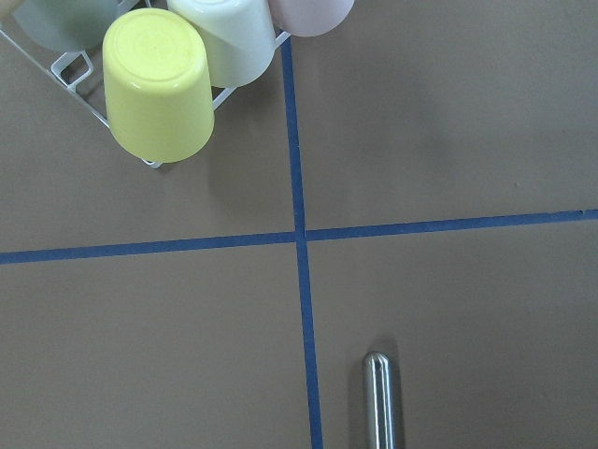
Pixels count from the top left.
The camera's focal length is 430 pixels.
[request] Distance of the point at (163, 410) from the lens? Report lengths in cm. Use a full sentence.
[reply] The camera sees the point at (163, 410) at a depth of 38 cm.
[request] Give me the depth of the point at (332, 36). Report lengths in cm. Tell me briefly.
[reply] The depth of the point at (332, 36) is 41 cm.
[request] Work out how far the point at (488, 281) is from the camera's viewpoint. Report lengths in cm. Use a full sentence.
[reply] The distance from the camera to the point at (488, 281) is 40 cm.
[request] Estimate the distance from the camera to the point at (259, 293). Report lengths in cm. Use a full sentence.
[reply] Seen from the camera, the point at (259, 293) lies at a depth of 39 cm.
